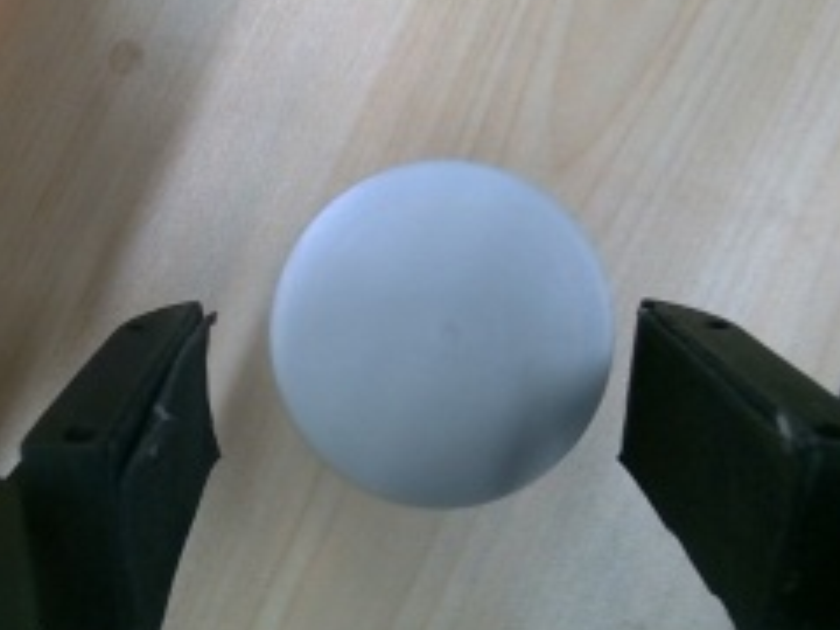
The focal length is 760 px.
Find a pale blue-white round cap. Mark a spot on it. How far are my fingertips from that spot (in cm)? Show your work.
Where the fingertips would meet: pixel (411, 358), depth: about 11.4 cm
Pale blue-white round cap: pixel (442, 330), depth: about 9.0 cm
Forward = object depth - fingertip depth = 9.0 - 11.4 = -2.4 cm
Right of the fingertips: about 0.2 cm
Down from the fingertips: about -0.5 cm
Total distance = sqrt(forward^2 + right^2 + down^2) = sqrt((-2.4)^2 + 0.2^2 + (-0.5)^2) = 2.5 cm
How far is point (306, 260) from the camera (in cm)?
9.1
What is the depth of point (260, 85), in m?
0.139
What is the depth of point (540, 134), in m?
0.145
